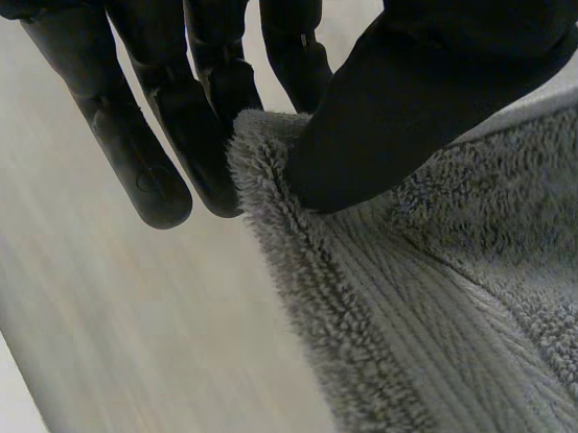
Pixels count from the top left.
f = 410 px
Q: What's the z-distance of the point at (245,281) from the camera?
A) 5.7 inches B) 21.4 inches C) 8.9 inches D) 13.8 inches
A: B
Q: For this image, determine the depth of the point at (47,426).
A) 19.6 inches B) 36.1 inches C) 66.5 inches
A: A
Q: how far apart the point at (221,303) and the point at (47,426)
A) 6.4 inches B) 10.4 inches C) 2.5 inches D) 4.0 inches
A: B
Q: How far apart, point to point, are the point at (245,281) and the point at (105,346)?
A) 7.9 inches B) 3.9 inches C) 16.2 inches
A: A
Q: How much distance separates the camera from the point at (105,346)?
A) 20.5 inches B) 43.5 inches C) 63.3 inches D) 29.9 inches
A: A
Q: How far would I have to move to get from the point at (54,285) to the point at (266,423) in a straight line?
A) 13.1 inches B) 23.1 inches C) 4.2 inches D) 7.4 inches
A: A
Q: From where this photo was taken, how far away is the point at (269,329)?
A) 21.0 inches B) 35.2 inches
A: A
